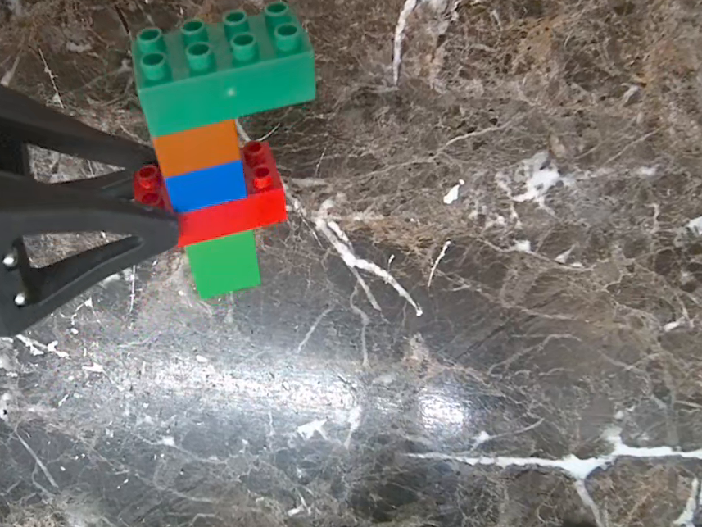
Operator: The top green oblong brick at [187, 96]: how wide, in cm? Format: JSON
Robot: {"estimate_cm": 3.5}
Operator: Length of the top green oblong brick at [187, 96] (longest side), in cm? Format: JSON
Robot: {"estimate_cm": 6.3}
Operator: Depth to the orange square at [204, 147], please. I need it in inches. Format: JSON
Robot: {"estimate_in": 8.4}
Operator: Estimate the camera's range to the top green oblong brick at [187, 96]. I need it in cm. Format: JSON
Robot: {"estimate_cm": 19.7}
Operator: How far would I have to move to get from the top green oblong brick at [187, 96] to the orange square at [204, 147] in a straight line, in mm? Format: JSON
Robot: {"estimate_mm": 22}
